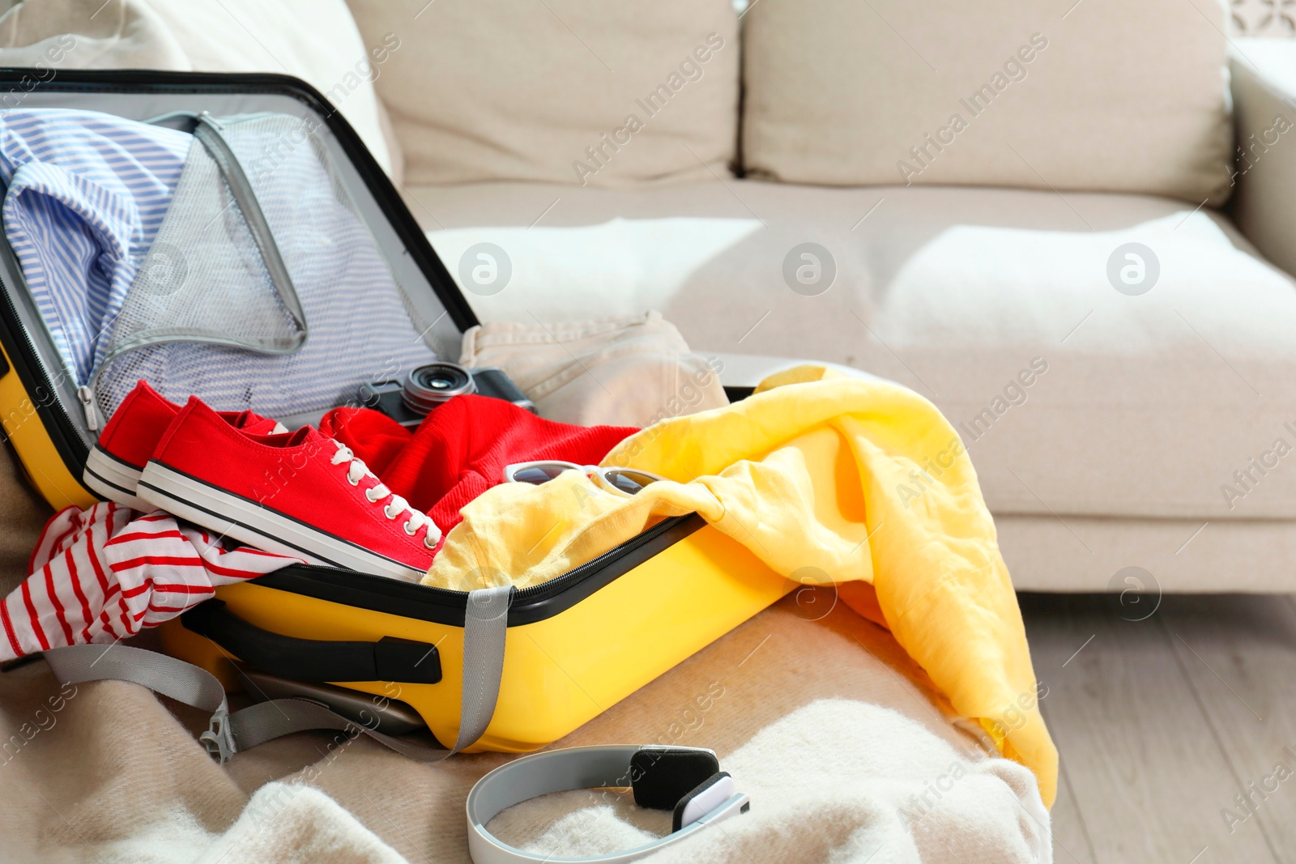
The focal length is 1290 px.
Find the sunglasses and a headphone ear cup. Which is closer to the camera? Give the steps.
Sunglasses: pixel (604, 474), depth: about 99.7 cm
Headphone ear cup: pixel (669, 773), depth: about 85.0 cm
Comparison: 85.0 < 99.7
Closer to the camera: headphone ear cup
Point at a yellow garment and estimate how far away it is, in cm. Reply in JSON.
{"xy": [807, 522], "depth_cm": 99.2}
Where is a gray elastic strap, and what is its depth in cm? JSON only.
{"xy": [298, 710], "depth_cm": 90.5}
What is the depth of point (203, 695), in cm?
90.6
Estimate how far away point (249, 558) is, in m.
0.884
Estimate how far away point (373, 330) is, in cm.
130.3
